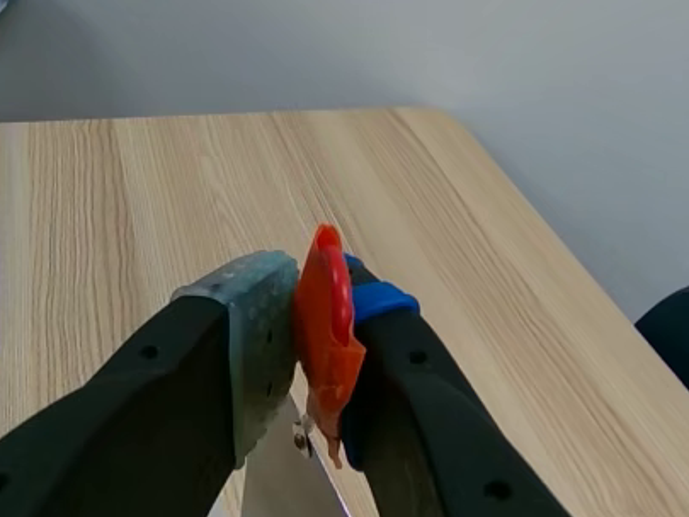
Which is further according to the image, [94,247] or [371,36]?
[371,36]

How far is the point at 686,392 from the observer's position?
51.8 centimetres

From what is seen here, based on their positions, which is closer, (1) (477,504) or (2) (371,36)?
(1) (477,504)

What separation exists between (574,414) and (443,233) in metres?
0.213

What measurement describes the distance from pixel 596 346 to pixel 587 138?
1.054 feet

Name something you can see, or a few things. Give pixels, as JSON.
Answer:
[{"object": "red clip", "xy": [327, 342]}]

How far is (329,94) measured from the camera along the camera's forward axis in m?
0.842

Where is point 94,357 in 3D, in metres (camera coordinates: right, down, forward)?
(-0.174, 0.069, 0.468)

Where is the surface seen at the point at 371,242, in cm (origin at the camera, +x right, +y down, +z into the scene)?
(2.5, -1.5, 60.7)

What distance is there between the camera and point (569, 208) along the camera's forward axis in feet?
2.726

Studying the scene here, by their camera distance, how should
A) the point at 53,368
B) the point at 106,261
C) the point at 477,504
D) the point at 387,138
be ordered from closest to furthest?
1. the point at 477,504
2. the point at 53,368
3. the point at 106,261
4. the point at 387,138

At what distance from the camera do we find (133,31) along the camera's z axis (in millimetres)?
866

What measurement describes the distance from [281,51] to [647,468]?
616 mm

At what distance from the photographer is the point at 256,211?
61.5cm

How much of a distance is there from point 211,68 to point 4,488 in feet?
2.814

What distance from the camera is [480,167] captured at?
2.391 feet

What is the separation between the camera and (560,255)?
24.86 inches

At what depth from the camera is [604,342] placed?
550mm
